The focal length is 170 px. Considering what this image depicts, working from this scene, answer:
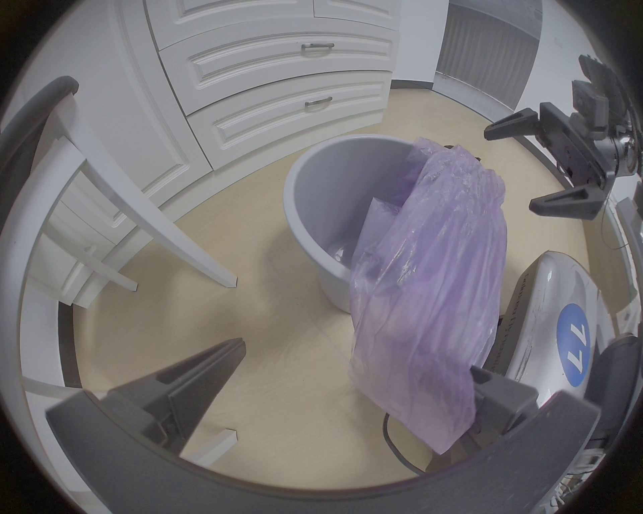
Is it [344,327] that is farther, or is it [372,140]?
[344,327]

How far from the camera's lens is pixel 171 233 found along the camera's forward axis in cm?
18.8

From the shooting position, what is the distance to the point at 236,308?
347mm

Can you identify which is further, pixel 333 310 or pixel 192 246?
pixel 333 310

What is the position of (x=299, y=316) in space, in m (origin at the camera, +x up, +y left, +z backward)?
(-0.118, 0.043, -0.338)

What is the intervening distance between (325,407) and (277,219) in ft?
1.442

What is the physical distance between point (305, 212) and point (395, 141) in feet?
0.540

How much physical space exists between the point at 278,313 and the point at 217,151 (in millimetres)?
473

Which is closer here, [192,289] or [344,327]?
[344,327]

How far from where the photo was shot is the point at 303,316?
339 millimetres

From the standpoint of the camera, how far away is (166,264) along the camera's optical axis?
0.401m

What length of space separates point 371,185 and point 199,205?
21.32 inches

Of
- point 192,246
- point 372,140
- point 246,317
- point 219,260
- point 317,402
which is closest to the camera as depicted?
point 372,140

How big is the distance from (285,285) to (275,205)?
23.9 centimetres

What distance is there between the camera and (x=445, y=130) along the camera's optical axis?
0.729 meters

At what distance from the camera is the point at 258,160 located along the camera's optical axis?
521 mm

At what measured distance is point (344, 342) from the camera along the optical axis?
1.027 feet

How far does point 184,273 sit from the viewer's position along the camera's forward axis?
1.267 ft

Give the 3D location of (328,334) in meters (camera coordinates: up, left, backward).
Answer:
(-0.150, -0.014, -0.321)

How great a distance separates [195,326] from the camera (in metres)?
0.327

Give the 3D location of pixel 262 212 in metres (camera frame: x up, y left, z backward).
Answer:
(0.127, 0.165, -0.463)

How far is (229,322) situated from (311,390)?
217 millimetres

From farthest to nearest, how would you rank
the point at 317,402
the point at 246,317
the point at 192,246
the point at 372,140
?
the point at 246,317 → the point at 317,402 → the point at 192,246 → the point at 372,140
